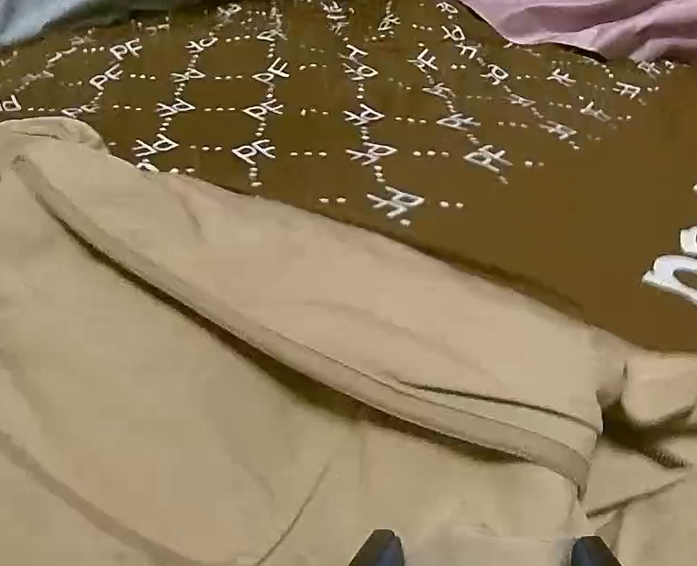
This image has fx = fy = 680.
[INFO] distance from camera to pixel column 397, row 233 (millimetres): 338
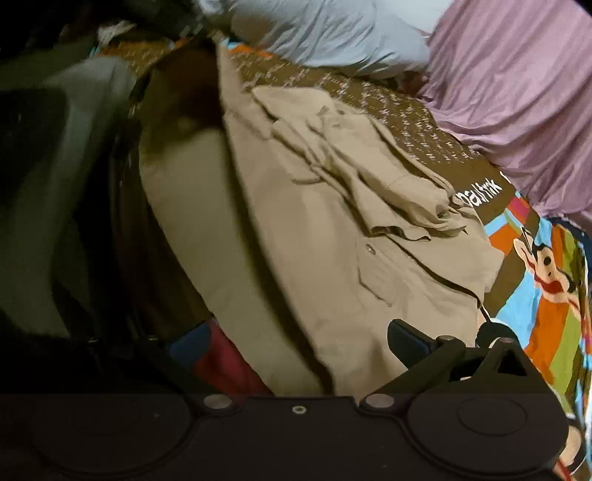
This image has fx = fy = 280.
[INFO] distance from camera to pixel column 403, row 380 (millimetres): 65
